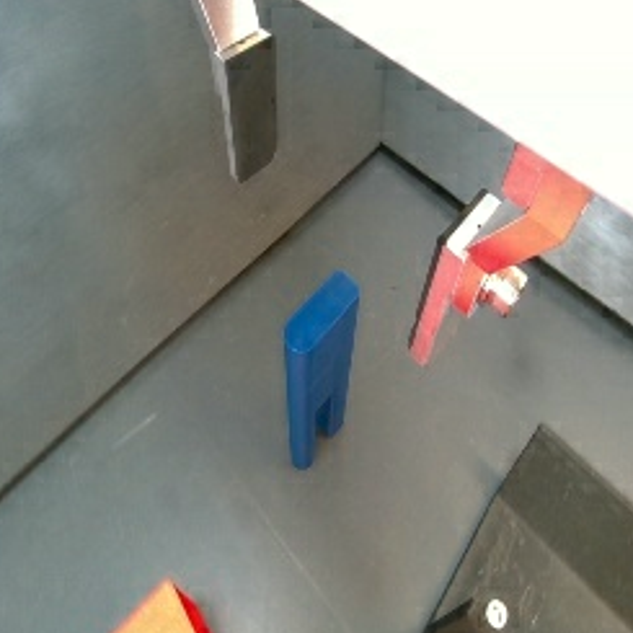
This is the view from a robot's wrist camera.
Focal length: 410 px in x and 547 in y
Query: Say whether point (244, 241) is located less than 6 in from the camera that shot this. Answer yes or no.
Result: no
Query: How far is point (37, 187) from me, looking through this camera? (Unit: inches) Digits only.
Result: 9.2
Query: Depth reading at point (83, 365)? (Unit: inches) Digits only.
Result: 9.9
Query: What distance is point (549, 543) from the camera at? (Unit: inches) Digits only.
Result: 8.9
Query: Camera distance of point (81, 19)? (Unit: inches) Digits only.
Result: 9.6
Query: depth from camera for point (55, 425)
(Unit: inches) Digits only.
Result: 9.6
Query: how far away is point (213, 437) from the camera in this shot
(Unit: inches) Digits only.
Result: 10.1
